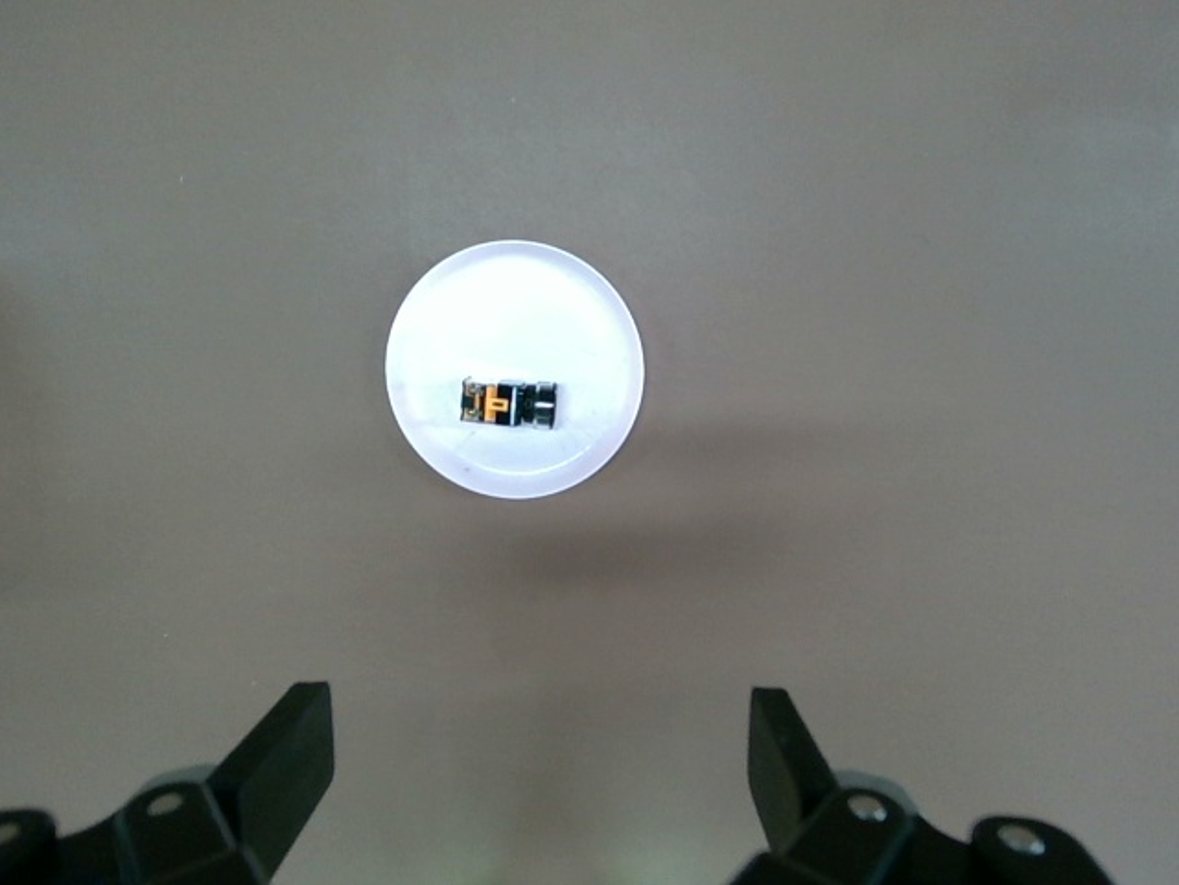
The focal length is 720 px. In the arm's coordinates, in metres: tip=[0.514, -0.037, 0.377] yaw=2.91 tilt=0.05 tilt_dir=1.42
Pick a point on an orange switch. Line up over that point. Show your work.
Orange switch: pixel (511, 399)
Going straight down, the gripper lands at: (572, 440)
Offset right in the image ~ -0.044 m
Offset up in the image ~ 0.033 m
Image right, in the arm's axes = (cos(yaw), sin(yaw)) = (cos(2.91), sin(2.91)) = (-0.973, 0.230)
Image up, in the arm's axes = (-sin(yaw), cos(yaw)) = (-0.230, -0.973)
Move = offset right * image right + offset up * image up = -0.044 * (-0.973, 0.230) + 0.033 * (-0.230, -0.973) = (0.035, -0.042) m
New position = tip + move = (0.514, -0.037) + (0.035, -0.042) = (0.549, -0.079) m
Length of the move = sqrt(0.035**2 + (-0.042)**2) = 0.055 m
Lined up before moving (within 0.02 m)? 0.055 >= 0.02, so no
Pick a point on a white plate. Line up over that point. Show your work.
White plate: pixel (581, 332)
Going straight down, the gripper lands at: (572, 440)
Offset right in the image ~ 0.008 m
Offset up in the image ~ 0.080 m
Image right, in the arm's axes = (cos(yaw), sin(yaw)) = (cos(2.91), sin(2.91)) = (-0.973, 0.230)
Image up, in the arm's axes = (-sin(yaw), cos(yaw)) = (-0.230, -0.973)
Move = offset right * image right + offset up * image up = 0.008 * (-0.973, 0.230) + 0.080 * (-0.230, -0.973) = (-0.026, -0.076) m
New position = tip + move = (0.514, -0.037) + (-0.026, -0.076) = (0.488, -0.113) m
Length of the move = sqrt((-0.026)**2 + (-0.076)**2) = 0.080 m
Lined up before moving (within 0.02 m)? 0.080 >= 0.02, so no
